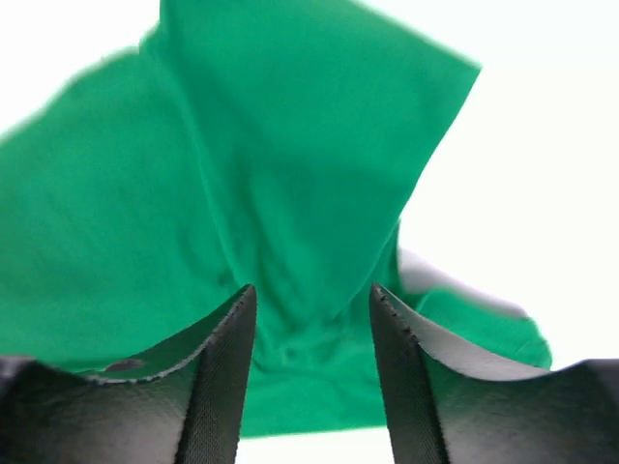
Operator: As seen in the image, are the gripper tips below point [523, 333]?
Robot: No
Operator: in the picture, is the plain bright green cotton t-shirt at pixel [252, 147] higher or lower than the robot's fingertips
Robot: Higher
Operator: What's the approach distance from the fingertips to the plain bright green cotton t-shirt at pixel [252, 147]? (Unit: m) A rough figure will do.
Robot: ~0.11 m
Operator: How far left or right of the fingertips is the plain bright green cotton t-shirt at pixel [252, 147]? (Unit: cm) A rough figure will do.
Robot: Left: 4 cm
